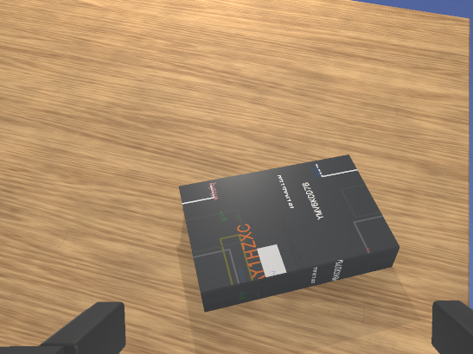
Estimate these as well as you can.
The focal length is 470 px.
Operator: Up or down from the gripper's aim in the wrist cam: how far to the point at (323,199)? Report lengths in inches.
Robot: Up by 0.7 inches.
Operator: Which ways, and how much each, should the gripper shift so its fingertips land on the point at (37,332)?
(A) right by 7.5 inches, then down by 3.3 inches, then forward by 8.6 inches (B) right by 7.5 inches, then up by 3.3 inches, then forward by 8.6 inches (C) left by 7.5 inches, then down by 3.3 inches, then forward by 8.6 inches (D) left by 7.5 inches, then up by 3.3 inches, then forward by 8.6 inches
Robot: C
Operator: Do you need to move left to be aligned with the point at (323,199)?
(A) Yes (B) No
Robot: B
